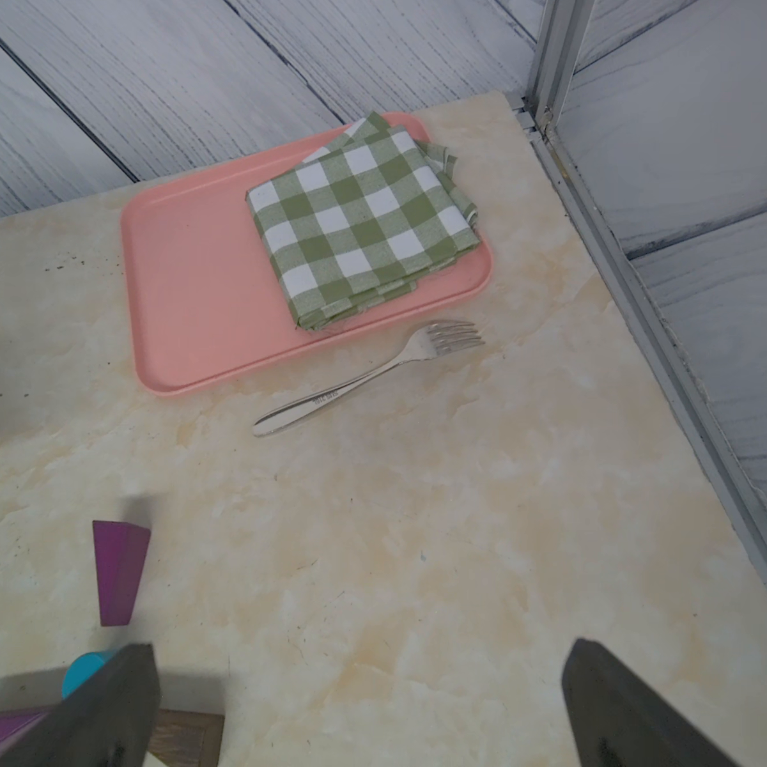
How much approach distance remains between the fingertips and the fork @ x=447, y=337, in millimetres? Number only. 263
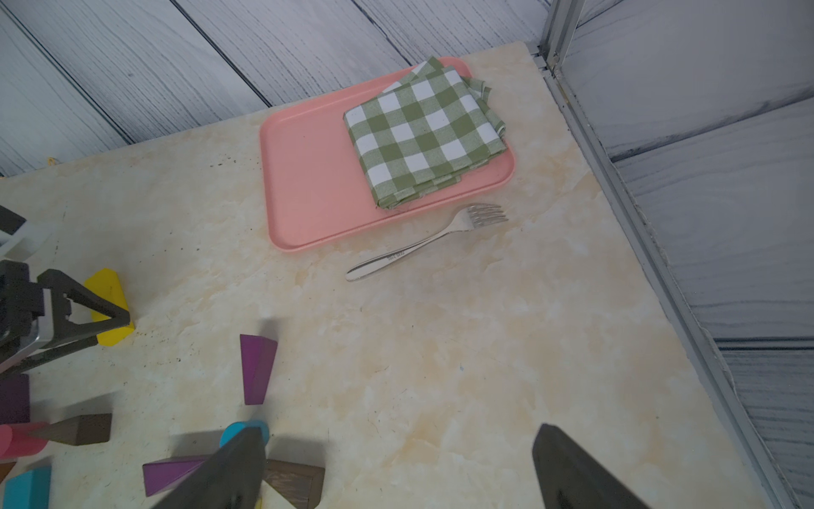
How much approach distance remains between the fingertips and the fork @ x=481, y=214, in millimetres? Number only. 250
